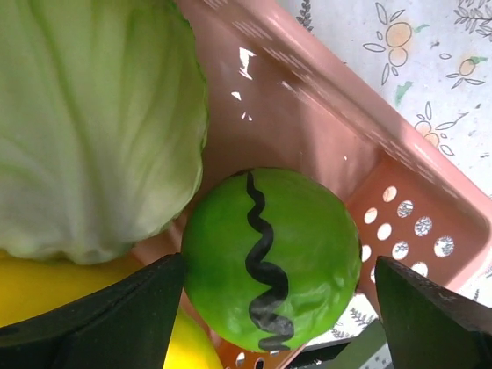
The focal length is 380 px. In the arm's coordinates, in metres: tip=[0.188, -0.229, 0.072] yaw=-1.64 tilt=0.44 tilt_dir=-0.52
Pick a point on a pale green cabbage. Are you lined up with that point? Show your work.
Pale green cabbage: at (60, 107)
Going straight down, the gripper lands at: (277, 262)
Gap right in the image ≈ -0.057 m
Gap up in the image ≈ 0.067 m
Image right, in the arm's axes = (cos(yaw), sin(yaw)) = (cos(-1.64), sin(-1.64)) = (-0.069, -0.998)
Image up, in the arm's axes = (-sin(yaw), cos(yaw)) = (0.998, -0.069)
Move = gap right × image right + gap up × image up = -0.057 × (-0.069, -0.998) + 0.067 × (0.998, -0.069) = (0.071, 0.052) m
New position = tip + move = (0.188, -0.229) + (0.071, 0.052) = (0.259, -0.177) m
Distance to move = √(0.071² + 0.052²) = 0.088 m
Lined up (within 0.02 m)? 0.088 ≥ 0.02, so no
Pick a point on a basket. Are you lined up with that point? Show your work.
Basket: at (300, 118)
Going straight down, the gripper lands at: (277, 262)
Gap right in the image ≈ 0.023 m
Gap up in the image ≈ 0.042 m
Image right, in the arm's axes = (cos(yaw), sin(yaw)) = (cos(-1.64), sin(-1.64)) = (-0.069, -0.998)
Image up, in the arm's axes = (-sin(yaw), cos(yaw)) = (0.998, -0.069)
Move = gap right × image right + gap up × image up = 0.023 × (-0.069, -0.998) + 0.042 × (0.998, -0.069) = (0.040, -0.026) m
New position = tip + move = (0.188, -0.229) + (0.040, -0.026) = (0.228, -0.255) m
Distance to move = √(0.040² + (-0.026)²) = 0.048 m
Lined up (within 0.02 m)? 0.048 ≥ 0.02, so no
